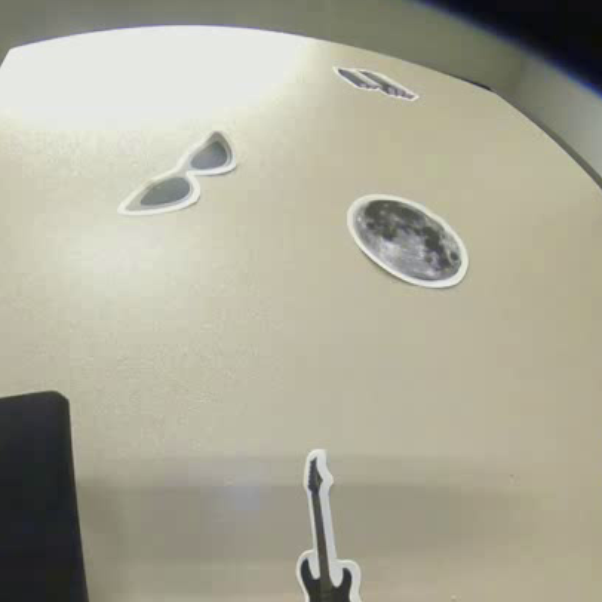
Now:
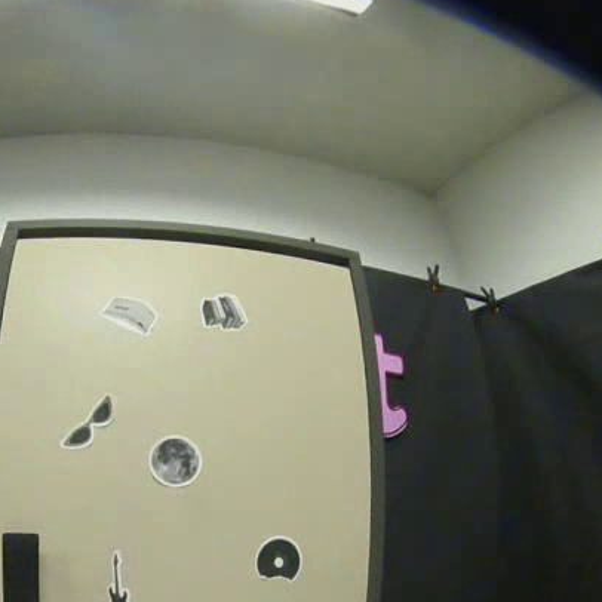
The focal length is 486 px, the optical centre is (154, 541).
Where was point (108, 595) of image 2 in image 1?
[294, 566]
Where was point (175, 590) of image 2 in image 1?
[462, 543]
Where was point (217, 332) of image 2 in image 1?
[367, 87]
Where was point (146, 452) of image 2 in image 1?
[322, 221]
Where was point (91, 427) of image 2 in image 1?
[185, 190]
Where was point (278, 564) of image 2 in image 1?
out of view
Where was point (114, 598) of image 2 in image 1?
[311, 573]
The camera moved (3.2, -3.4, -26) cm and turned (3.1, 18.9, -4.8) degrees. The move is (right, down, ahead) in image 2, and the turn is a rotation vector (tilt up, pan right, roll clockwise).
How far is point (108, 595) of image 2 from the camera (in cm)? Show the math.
In image 1: (294, 566)
Lens distortion: too large to triangulate
Depth by eye ≈ 41.1 cm
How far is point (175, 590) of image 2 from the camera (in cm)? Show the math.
In image 1: (462, 543)
Lens distortion: too large to triangulate
Depth by eye ≈ 42.0 cm
